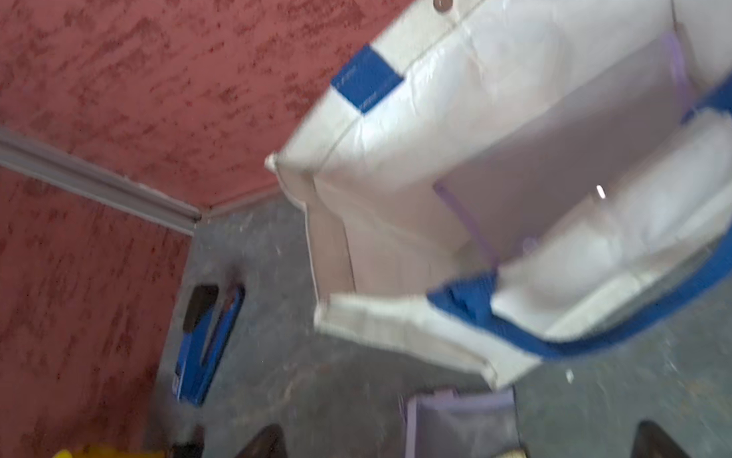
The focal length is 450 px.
**Depth estimate for the off-white canvas bag at pixel (580, 36), please.**
Roughly 305 millimeters.

**Report the depth value at the spot at (355, 451).**
Roughly 492 millimeters.

**Is the separation between the spot at (291, 436) and the camera under 300 millimeters?**
No.

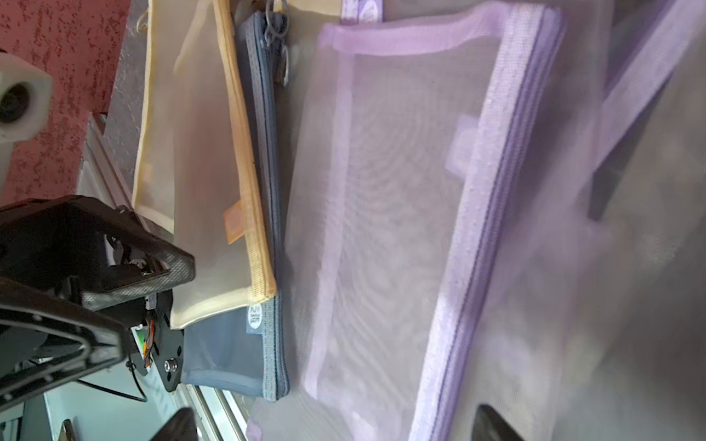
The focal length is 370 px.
**Depth estimate for the purple pouch at pixel (389, 219), please.**
Roughly 164 millimeters.

**Report the depth value at the spot at (198, 8).**
Roughly 280 millimeters.

**Is the separation between the spot at (158, 359) and the camera under 300 millimeters?**
No.

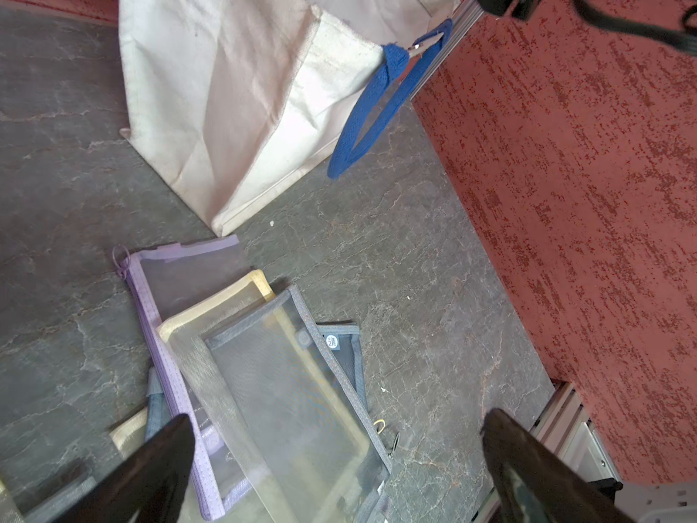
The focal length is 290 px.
**Depth estimate for the spot at (1, 387), please.**
Roughly 206 millimeters.

**Report the depth value at the bag at pixel (219, 113).**
Roughly 254 millimeters.

**Is the separation between the spot at (675, 317) and the camera under 200 millimeters?**
No.

